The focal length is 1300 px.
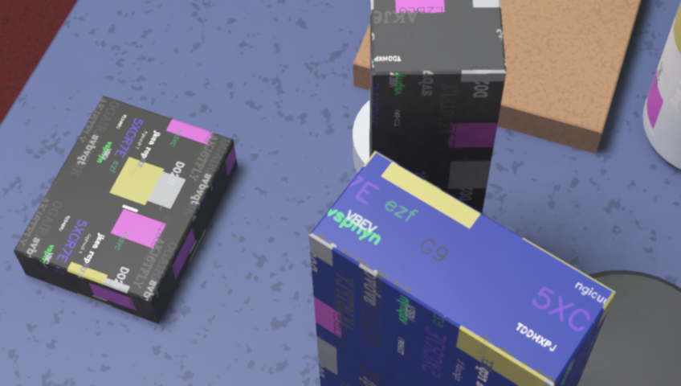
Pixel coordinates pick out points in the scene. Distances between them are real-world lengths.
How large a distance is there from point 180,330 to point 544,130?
19.8cm

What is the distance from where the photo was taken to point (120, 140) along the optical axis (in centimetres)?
60.7

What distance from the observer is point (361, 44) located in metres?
0.639

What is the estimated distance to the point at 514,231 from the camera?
0.611 meters

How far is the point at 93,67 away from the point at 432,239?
30.0 centimetres

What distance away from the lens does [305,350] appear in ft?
1.913

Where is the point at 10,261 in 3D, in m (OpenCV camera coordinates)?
(-0.154, 0.032, 0.607)

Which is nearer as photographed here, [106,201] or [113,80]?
[106,201]

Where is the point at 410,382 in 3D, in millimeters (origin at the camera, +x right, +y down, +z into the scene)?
(25, 68, 465)

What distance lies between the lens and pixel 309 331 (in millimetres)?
587

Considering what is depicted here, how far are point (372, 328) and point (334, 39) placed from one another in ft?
0.828

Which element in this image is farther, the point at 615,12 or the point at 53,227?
the point at 615,12

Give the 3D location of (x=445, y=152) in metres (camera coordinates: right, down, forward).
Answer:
(0.038, -0.015, 0.471)

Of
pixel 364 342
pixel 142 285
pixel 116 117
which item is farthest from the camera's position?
pixel 116 117

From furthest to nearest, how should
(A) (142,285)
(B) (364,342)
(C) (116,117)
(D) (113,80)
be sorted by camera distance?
(D) (113,80), (C) (116,117), (A) (142,285), (B) (364,342)

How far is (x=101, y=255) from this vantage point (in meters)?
0.578

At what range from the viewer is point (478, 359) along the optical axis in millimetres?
410

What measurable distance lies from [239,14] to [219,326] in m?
0.175

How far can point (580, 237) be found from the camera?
0.609 metres

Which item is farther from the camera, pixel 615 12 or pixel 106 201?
pixel 615 12

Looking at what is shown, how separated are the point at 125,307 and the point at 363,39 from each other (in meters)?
0.176

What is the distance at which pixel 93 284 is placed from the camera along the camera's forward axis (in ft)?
1.893

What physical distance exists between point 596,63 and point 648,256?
0.322 feet
